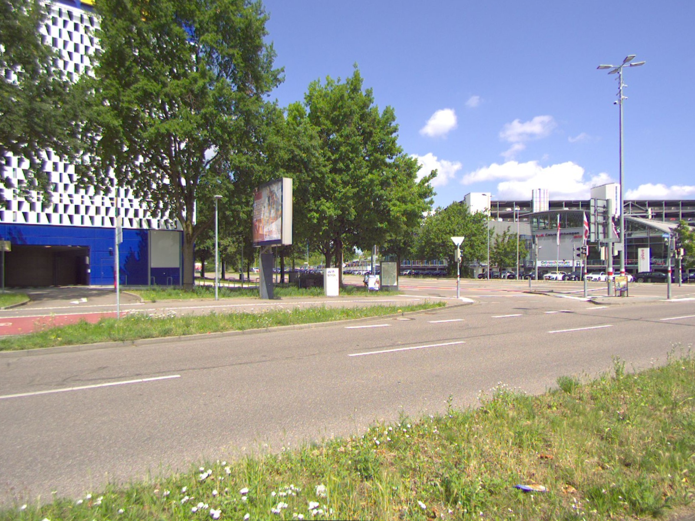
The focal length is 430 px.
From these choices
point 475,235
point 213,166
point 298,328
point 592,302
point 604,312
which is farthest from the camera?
point 475,235

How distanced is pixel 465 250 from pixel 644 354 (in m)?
62.3

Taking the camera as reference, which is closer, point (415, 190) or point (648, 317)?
point (648, 317)

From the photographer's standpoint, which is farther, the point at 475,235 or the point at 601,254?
the point at 475,235

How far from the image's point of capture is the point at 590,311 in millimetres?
15566

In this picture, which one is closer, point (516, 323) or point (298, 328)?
point (298, 328)

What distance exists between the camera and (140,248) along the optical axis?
35.2m

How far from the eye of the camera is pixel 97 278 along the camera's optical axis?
33.2m

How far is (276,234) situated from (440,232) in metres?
54.9

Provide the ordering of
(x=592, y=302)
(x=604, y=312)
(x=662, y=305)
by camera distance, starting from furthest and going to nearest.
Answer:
(x=592, y=302) > (x=662, y=305) > (x=604, y=312)

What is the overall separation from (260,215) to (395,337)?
13.0 meters

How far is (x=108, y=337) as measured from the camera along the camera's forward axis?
8804mm

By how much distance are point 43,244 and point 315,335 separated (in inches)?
1418

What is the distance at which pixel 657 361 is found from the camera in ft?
20.4

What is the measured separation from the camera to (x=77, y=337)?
28.2 feet

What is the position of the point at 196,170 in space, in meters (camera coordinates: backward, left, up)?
(-22.40, 8.05, 4.61)

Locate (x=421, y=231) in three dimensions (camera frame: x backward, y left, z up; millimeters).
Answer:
(-72087, -12319, 4687)

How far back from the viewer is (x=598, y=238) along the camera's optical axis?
28.9 metres

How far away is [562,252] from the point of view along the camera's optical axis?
255 feet

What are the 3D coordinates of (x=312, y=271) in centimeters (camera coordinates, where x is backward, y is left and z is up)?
(-3807, 311, -93)

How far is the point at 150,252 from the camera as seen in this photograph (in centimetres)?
2930

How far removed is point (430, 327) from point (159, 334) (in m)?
6.73

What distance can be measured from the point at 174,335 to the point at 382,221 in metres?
22.2
